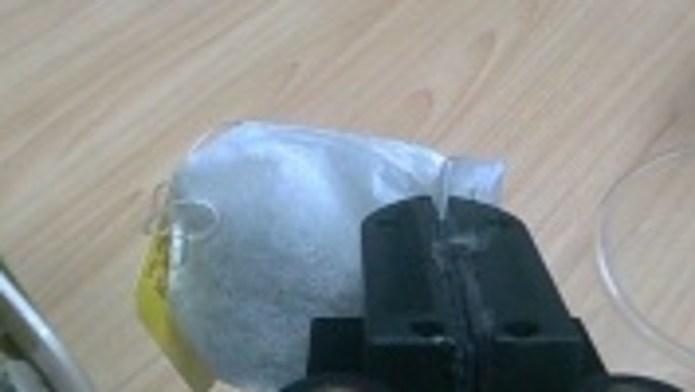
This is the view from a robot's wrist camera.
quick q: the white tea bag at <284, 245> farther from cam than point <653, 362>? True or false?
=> False
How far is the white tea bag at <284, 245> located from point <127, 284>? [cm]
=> ~21.6 centimetres
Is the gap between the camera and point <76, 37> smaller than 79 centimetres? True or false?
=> True
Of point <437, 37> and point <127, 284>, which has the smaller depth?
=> Point <127, 284>
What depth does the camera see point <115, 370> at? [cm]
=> ~30.0 centimetres
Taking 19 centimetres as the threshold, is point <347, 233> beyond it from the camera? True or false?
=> False
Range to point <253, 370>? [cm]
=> ~13.4 centimetres
